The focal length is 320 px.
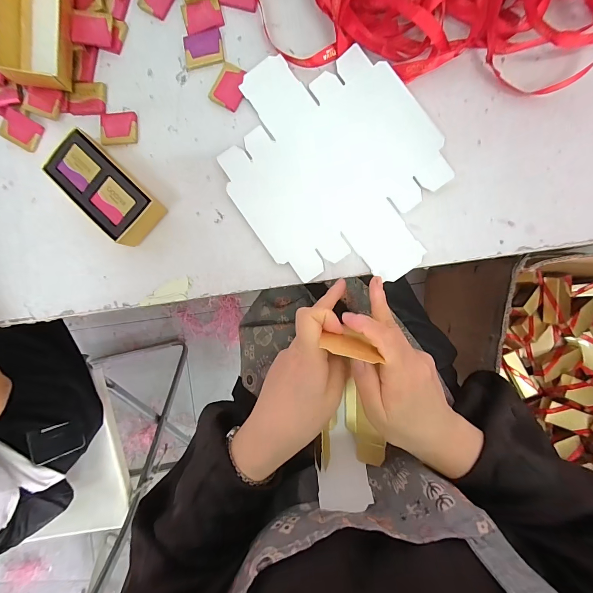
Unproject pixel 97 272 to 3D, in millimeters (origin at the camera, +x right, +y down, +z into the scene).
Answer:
(-219, -26, 348)

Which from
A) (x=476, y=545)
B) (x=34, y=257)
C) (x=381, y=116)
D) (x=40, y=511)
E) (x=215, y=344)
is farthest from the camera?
(x=215, y=344)

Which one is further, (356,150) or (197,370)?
(197,370)

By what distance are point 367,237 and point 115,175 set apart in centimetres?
25.2

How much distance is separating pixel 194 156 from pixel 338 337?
0.240 metres

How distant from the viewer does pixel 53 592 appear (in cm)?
130.2

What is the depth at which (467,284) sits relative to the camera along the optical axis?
0.660 m

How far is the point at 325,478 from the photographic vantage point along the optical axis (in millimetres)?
307

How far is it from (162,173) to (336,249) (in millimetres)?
200

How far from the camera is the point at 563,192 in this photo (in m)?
0.290

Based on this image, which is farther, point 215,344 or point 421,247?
point 215,344

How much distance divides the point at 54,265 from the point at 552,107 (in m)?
0.526

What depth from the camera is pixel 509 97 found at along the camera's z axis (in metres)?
0.292

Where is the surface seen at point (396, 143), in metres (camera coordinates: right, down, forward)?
(0.095, -0.145, 0.300)

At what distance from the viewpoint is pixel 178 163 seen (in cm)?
33.4

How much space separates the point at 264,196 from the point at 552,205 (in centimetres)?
27.0

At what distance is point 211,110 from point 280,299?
0.274 meters

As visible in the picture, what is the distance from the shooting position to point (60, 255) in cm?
35.2

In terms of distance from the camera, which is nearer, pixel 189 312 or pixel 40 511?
pixel 40 511

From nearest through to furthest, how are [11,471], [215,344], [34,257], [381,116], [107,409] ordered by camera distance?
[381,116] → [34,257] → [11,471] → [107,409] → [215,344]

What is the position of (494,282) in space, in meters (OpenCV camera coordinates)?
(0.341, -0.024, 0.546)

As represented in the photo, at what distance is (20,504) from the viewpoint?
546mm

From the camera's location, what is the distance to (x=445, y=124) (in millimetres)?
303
